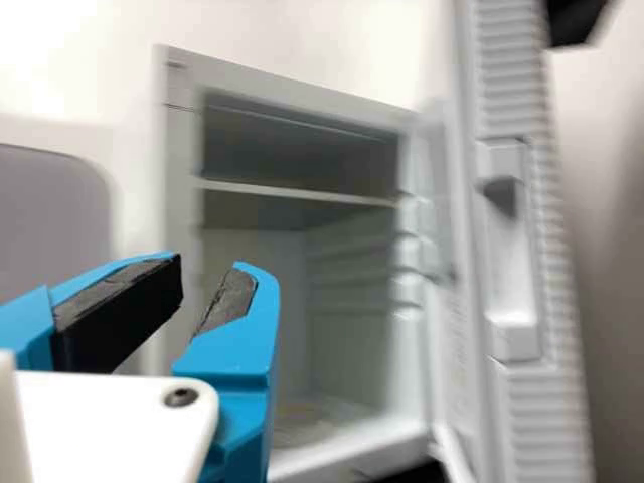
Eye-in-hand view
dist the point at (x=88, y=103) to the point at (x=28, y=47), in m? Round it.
Just about 0.07 m.
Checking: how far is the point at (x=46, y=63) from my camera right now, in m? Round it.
0.44 m, roughly.
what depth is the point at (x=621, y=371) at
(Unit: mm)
Maybe 429 mm.
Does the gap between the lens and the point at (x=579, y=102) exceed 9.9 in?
yes
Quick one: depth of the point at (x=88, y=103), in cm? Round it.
Looks like 45 cm.
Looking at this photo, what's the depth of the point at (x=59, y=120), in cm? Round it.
43 cm, roughly.
